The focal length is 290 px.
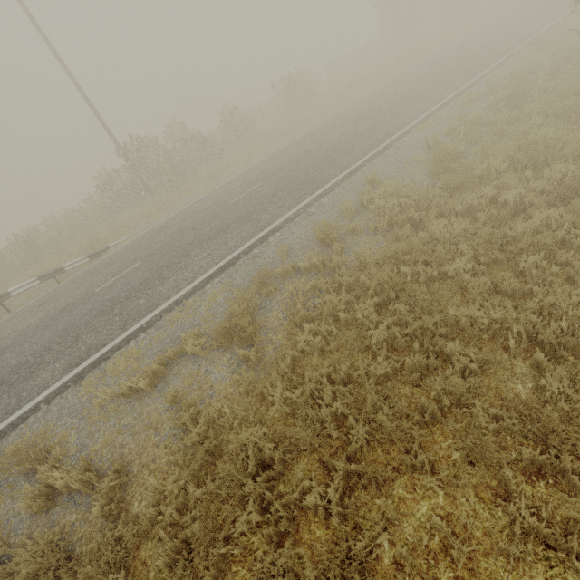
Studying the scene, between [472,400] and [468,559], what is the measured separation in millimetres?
1507

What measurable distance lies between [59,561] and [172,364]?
10.1 ft

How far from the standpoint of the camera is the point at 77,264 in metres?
13.0

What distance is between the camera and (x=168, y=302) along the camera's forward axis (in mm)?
7812

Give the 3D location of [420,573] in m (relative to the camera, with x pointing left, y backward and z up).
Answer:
(-1.27, -2.83, -2.76)

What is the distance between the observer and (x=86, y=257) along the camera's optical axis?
1313 centimetres

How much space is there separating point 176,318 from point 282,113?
24.0 meters

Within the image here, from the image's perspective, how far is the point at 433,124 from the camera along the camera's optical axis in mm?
11062

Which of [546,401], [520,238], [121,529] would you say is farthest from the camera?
[520,238]

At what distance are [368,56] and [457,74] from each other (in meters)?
25.2

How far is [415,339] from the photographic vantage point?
15.6 feet

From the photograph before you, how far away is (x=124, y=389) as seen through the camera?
5.58m

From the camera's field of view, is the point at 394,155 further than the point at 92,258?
No

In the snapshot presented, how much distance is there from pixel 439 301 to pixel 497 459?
92.4 inches

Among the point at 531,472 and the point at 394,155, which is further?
the point at 394,155

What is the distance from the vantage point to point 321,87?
2841cm

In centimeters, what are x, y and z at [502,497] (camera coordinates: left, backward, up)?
(-221, -302, -216)

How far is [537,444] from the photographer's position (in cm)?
324

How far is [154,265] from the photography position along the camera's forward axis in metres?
9.72

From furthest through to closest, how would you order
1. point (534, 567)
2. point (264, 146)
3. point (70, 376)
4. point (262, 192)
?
point (264, 146)
point (262, 192)
point (70, 376)
point (534, 567)

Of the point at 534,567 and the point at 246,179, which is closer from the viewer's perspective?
the point at 534,567

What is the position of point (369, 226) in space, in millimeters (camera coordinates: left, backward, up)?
(-1949, -7129, 1571)
